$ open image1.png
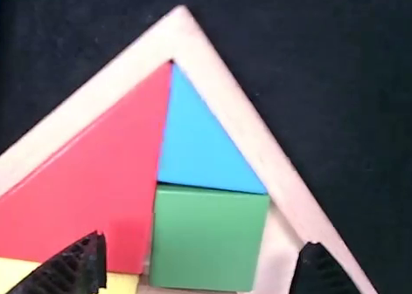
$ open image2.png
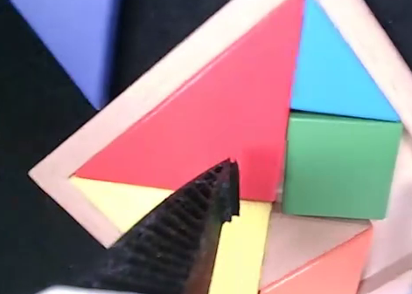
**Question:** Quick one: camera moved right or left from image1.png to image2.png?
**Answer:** left

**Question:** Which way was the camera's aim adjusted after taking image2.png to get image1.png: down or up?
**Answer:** up

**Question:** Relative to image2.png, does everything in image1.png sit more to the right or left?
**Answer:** left

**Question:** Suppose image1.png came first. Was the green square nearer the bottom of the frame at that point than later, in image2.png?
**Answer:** yes

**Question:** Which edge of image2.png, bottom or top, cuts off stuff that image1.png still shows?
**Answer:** top

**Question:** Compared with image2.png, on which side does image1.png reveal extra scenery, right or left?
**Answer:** right

